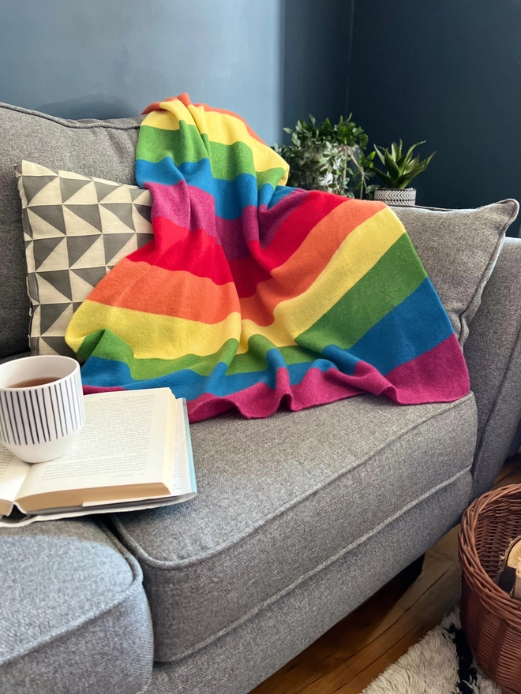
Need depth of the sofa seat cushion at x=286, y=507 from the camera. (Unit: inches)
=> 39.8in
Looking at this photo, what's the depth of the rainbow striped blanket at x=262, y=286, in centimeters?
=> 144.5cm
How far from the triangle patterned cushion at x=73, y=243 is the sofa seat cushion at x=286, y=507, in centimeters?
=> 63.0cm
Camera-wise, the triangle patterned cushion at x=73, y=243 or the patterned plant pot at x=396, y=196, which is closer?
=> The triangle patterned cushion
